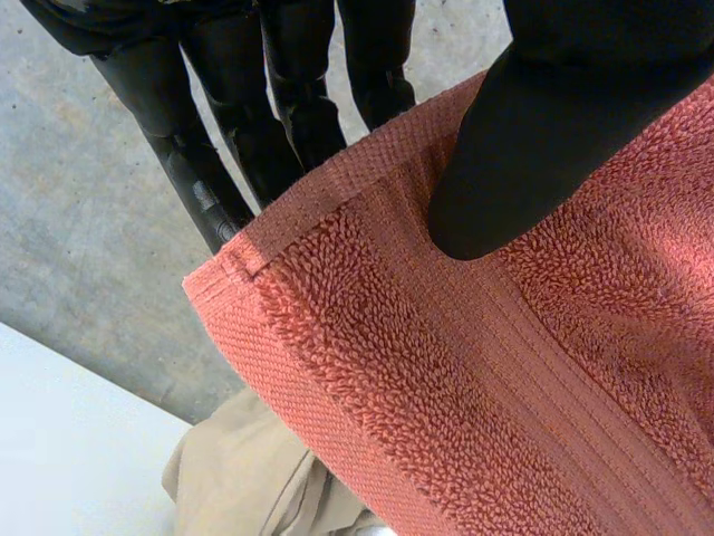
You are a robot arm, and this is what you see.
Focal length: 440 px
the spot at (170, 447)–the spot at (3, 235) distance (inches) = 13.2
farther target (the spot at (3, 235), the spot at (42, 460)) = spot at (3, 235)
the spot at (201, 513) z distance from camera (inches) = 11.0
distance from the spot at (42, 460) to the spot at (105, 95) (inches) = 16.4
farther-by the spot at (170, 447) vs the spot at (286, 499) (inches) = 12.1
camera depth of the spot at (105, 95) (inches) = 20.9
straight-line distance the spot at (69, 371) to the spot at (201, 513) (inches) = 15.2
